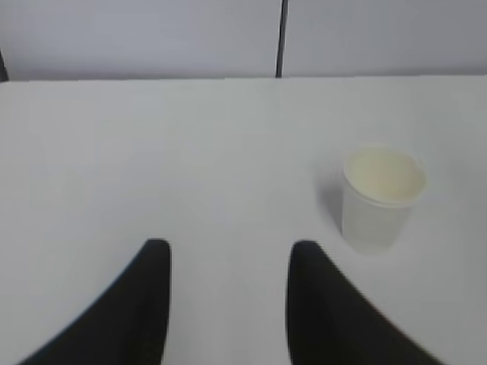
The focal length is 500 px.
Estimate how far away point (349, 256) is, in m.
0.438
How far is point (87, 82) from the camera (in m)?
0.630
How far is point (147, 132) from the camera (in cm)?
56.0
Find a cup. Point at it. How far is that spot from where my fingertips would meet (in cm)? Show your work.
Where the fingertips would meet: at (234, 263), depth: about 12.0 cm
Cup: at (383, 178), depth: about 42.7 cm
Forward = object depth - fingertip depth = 42.7 - 12.0 = 30.7 cm
Right of the fingertips: about 13.3 cm
Down from the fingertips: about 0.8 cm
Distance = sqrt(forward^2 + right^2 + down^2) = sqrt(30.7^2 + 13.3^2 + 0.8^2) = 33.5 cm
